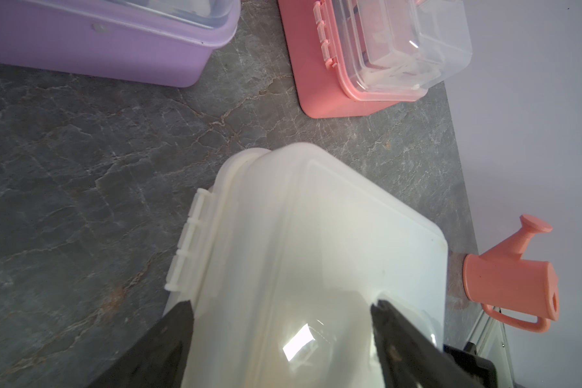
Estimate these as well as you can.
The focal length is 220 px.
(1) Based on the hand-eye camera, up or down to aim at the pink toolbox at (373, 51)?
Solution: up
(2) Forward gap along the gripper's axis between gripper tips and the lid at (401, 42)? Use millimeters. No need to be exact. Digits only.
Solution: 140
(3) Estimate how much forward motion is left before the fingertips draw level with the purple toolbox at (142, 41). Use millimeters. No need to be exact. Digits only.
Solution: 84
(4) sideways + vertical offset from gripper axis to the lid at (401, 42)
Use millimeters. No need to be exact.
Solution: right by 97; up by 108
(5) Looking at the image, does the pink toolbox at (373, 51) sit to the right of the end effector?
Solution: yep
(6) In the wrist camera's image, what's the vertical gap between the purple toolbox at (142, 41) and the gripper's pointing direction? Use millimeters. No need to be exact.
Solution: up by 103
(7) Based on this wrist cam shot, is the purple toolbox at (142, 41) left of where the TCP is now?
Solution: yep
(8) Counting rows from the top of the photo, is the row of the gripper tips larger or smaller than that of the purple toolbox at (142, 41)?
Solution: larger
